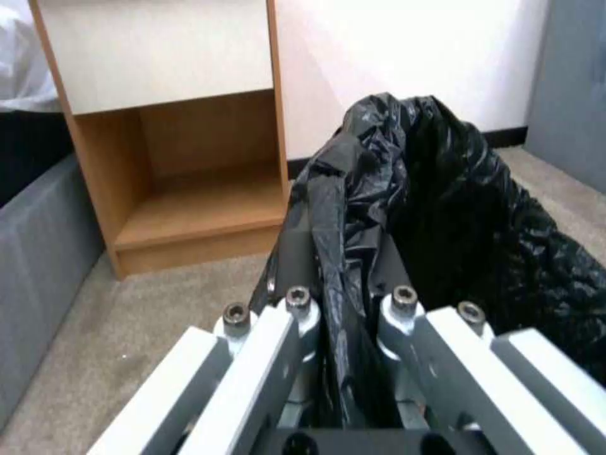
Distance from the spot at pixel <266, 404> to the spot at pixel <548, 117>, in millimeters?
about 1163 millimeters

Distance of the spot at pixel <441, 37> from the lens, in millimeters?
about 899 millimeters

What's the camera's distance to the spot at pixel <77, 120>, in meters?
about 0.558 meters

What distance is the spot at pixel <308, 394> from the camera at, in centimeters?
about 9.5 centimeters

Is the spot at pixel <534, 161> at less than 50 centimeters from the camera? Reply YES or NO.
NO

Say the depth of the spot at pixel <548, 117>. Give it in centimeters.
about 91.7 centimeters

